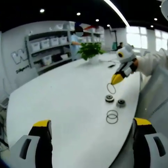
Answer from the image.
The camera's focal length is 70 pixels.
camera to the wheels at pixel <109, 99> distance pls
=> Maybe 12.3 in.
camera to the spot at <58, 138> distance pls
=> Maybe 7.7 in.
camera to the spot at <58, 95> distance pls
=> Maybe 17.3 in.
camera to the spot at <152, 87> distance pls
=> Maybe 8.7 in.
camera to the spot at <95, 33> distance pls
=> Maybe 124.5 in.
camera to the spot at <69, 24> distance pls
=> Maybe 79.3 in.
